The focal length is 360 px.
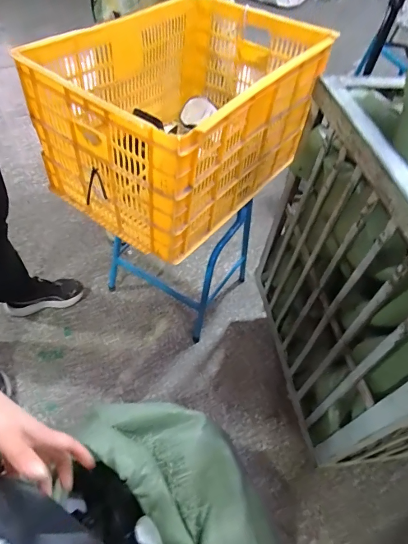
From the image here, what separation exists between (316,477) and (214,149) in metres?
0.938

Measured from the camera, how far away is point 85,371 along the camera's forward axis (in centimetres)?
114.3

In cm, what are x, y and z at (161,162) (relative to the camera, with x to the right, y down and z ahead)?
(-7.0, -17.4, 60.2)

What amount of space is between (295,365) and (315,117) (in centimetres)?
58.5

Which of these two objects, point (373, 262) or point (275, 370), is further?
point (275, 370)

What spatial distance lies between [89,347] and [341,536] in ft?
3.021

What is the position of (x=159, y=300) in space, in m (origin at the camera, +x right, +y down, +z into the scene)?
(-0.168, 0.112, 1.352)

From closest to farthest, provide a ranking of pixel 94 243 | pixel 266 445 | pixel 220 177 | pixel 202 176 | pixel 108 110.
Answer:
pixel 108 110 → pixel 202 176 → pixel 220 177 → pixel 266 445 → pixel 94 243

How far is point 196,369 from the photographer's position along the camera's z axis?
1.184m

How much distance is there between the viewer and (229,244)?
1542 millimetres

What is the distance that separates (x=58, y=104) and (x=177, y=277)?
826mm

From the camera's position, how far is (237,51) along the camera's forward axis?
103.3 centimetres

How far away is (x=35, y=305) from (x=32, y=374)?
26.0cm

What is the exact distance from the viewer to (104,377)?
1.132 metres

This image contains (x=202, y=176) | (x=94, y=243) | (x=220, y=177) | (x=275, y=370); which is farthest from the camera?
(x=94, y=243)

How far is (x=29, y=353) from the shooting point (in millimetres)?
1161

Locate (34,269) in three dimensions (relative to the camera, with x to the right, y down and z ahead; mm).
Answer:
(-677, -4, 1406)

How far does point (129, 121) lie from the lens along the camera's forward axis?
58.9cm

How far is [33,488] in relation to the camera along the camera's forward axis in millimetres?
341

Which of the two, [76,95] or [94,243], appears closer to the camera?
[76,95]

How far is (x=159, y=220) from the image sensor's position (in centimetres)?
70.8

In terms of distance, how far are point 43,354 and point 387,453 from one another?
40.66 inches

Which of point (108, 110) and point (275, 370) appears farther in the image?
point (275, 370)
